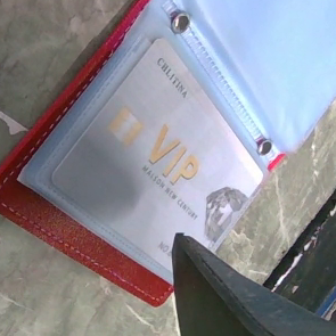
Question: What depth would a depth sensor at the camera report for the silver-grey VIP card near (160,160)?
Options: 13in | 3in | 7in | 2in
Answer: 7in

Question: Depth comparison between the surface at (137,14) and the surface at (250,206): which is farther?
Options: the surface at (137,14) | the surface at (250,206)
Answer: the surface at (250,206)

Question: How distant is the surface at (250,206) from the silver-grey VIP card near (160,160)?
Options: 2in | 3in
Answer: 3in

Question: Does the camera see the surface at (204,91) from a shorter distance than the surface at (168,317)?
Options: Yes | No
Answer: Yes

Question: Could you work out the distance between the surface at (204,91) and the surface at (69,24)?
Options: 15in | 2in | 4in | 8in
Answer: 2in

